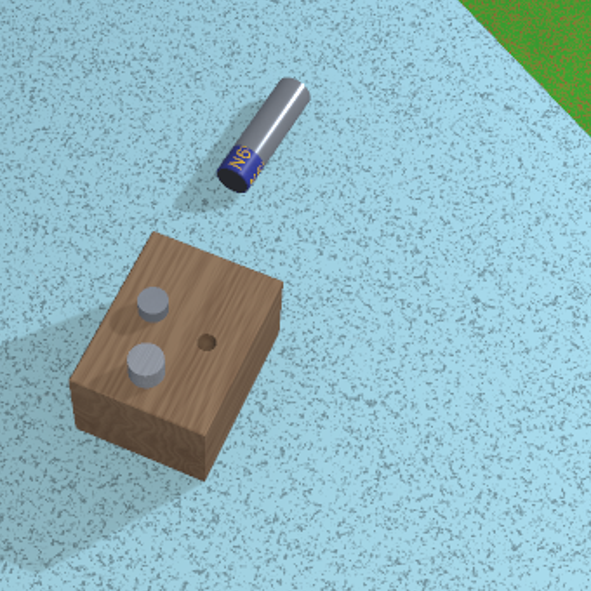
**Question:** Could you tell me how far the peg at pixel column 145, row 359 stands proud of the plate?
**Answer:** roughly 0.9cm

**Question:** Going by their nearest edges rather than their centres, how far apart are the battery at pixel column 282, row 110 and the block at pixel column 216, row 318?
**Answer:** roughly 4.9cm

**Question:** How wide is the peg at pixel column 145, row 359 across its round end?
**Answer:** roughly 1.2cm

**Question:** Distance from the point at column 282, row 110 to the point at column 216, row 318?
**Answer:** roughly 11.1cm

